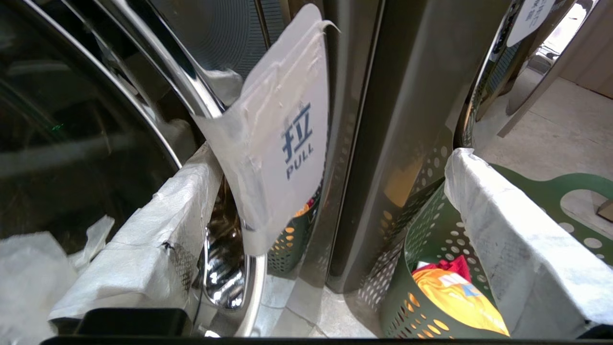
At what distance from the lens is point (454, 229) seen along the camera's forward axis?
1.780ft

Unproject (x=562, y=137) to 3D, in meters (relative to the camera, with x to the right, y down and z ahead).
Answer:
(0.810, -0.116, 0.971)

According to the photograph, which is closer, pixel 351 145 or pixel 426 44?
pixel 426 44

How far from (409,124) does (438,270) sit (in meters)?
0.395

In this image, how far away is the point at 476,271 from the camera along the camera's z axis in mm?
568

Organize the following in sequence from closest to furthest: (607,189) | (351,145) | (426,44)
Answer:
1. (426,44)
2. (351,145)
3. (607,189)

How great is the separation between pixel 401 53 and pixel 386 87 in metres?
0.025

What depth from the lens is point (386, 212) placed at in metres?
0.358

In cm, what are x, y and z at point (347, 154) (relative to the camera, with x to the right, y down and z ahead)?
(3.5, -1.7, 26.7)

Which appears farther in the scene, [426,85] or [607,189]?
[607,189]

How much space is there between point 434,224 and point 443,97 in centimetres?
36.4

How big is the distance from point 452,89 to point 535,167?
830mm

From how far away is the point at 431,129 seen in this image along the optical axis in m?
0.275

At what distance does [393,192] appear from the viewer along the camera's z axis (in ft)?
1.083

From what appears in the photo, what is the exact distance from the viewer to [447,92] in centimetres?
24.5

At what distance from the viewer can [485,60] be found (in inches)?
9.40

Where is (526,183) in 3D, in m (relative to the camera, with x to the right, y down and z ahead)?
(0.314, 0.013, 0.438)

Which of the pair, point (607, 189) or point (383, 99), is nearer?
point (383, 99)

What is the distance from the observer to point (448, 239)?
0.560 meters

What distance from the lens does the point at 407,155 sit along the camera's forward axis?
28.8 centimetres

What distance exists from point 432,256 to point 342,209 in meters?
0.359

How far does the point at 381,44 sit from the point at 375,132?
0.237ft

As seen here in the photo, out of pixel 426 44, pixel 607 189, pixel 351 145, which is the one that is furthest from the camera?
pixel 607 189
